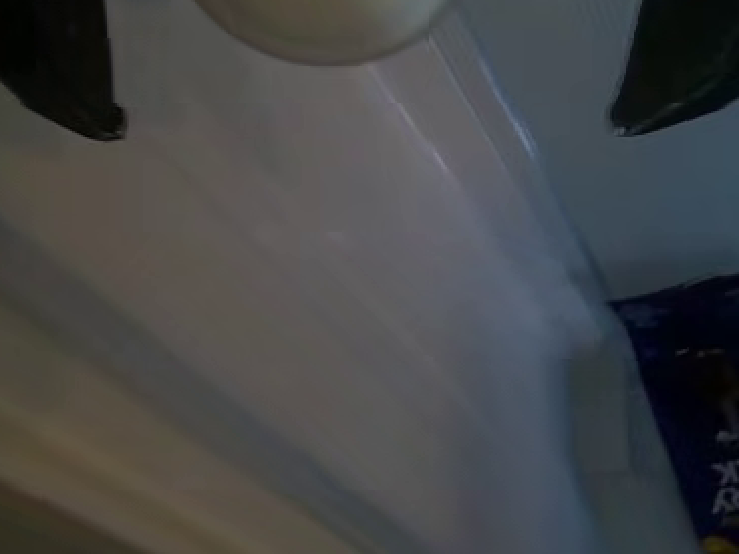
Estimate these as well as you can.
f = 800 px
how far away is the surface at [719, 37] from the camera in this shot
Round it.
0.09 meters.

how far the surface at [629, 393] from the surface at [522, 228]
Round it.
0.11 meters.

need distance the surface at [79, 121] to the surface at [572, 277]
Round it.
0.37 meters.

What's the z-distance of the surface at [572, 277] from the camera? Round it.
0.43 meters.

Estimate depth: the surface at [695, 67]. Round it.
0.09 meters.

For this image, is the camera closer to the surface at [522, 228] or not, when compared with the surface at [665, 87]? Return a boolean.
False

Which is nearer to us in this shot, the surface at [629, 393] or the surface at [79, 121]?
The surface at [79, 121].

